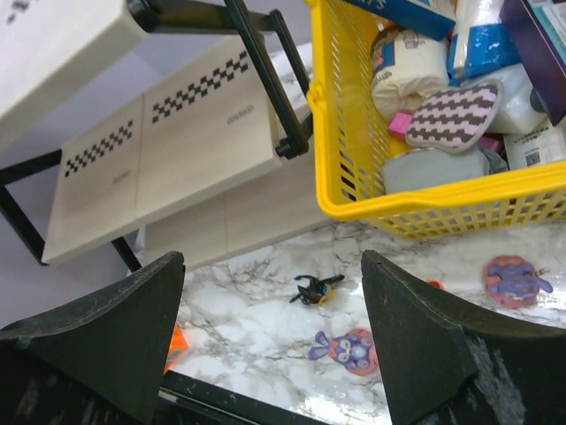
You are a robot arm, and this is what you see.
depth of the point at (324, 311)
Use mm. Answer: 550
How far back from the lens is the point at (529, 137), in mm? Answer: 393
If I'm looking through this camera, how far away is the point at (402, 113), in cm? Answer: 53.7
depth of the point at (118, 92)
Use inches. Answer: 33.5
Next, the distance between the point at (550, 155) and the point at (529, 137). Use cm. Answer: 3.5
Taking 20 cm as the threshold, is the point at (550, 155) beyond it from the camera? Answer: Yes
